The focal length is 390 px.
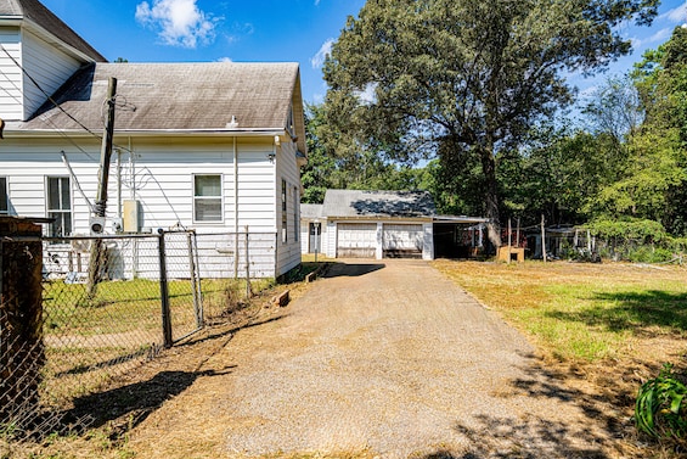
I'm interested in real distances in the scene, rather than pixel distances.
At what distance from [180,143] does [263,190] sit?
7.99ft

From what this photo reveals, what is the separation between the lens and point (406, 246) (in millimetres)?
22120

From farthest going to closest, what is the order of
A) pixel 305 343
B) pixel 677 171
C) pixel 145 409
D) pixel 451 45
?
pixel 677 171 > pixel 451 45 > pixel 305 343 > pixel 145 409

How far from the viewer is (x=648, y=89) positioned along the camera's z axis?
27.0 metres

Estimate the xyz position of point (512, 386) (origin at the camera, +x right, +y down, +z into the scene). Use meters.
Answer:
(1.62, 1.50, 3.63)

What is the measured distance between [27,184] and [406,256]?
55.8 ft

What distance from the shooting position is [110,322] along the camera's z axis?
602cm

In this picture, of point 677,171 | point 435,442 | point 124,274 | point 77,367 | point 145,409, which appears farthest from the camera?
point 677,171

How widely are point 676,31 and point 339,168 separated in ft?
89.6

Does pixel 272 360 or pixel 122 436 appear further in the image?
pixel 272 360

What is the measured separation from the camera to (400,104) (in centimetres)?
1758

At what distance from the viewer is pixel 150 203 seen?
33.2 feet

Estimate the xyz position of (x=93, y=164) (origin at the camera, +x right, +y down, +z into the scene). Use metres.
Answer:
(-6.44, -1.65, 10.04)

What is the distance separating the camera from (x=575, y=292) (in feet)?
30.3

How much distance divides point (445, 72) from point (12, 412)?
54.3 feet

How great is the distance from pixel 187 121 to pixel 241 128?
4.96 ft

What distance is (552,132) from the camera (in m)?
23.9

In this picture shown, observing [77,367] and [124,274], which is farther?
[124,274]

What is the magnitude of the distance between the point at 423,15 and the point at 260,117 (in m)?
9.62

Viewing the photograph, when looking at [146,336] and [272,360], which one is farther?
[146,336]

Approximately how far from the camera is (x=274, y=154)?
32.6ft

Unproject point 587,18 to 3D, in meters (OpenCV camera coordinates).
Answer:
(10.78, -9.27, 17.08)

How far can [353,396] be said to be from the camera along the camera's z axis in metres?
3.42
